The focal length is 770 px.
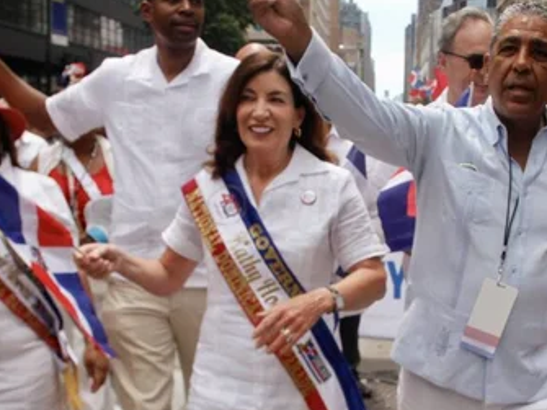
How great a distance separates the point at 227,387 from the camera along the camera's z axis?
8.60 feet

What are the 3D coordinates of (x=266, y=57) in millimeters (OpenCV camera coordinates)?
(-21, -522, 2760)

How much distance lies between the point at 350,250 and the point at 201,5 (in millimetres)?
1608

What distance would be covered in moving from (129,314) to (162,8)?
4.56ft

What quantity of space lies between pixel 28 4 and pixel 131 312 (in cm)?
3873

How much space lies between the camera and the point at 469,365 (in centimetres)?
230

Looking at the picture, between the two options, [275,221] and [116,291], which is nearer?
[275,221]

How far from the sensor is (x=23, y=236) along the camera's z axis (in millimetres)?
3249

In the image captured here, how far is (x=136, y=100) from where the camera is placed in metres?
3.58

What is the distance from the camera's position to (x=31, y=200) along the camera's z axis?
327 cm

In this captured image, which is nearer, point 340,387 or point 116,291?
point 340,387

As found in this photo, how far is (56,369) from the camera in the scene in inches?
130

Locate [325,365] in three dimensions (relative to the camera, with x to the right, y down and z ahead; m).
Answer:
(0.18, 0.55, 2.66)

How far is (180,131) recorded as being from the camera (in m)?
3.49

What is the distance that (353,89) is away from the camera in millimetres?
2083

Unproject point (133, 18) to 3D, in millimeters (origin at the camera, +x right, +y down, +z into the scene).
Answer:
(-9776, -13079, 55670)

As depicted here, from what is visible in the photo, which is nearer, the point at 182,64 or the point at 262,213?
the point at 262,213

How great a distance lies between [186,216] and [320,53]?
43.4 inches

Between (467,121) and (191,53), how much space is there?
163 centimetres

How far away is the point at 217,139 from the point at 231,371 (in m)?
0.85

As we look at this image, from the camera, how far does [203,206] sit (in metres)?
2.77
